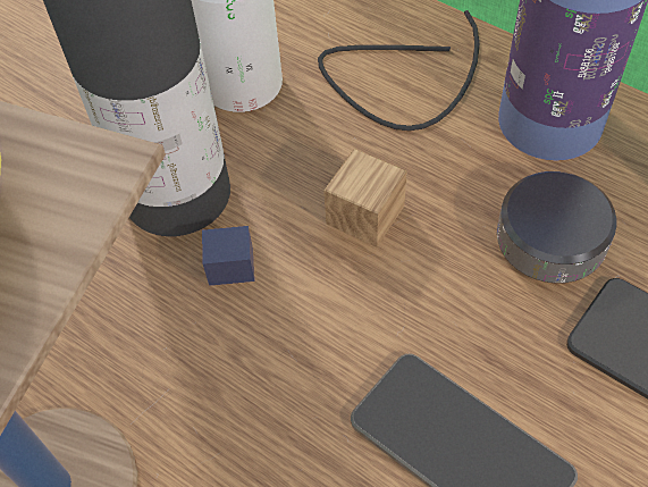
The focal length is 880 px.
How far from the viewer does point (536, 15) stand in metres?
0.63

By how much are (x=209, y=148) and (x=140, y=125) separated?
7.0 cm

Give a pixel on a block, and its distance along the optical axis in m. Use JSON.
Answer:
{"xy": [227, 255], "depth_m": 0.650}

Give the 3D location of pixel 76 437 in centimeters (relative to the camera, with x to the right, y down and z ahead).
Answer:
(-17.0, 13.3, 59.9)

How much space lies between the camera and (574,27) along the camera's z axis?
0.61 m

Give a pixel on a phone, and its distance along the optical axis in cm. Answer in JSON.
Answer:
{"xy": [465, 451], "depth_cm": 58.2}

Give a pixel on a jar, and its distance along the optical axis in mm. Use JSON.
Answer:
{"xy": [235, 19], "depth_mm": 679}

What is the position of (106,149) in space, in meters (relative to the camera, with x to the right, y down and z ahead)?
(-0.086, -0.037, 0.351)

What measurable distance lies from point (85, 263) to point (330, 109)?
47.2cm

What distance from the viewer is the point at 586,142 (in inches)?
28.17

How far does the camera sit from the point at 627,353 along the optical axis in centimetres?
61.8

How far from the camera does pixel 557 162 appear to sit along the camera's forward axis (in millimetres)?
725

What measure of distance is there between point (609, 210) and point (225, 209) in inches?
11.72

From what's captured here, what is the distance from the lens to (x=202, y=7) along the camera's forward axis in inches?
26.45

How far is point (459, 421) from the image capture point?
0.59 metres

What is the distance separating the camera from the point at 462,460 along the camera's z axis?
57.9 centimetres
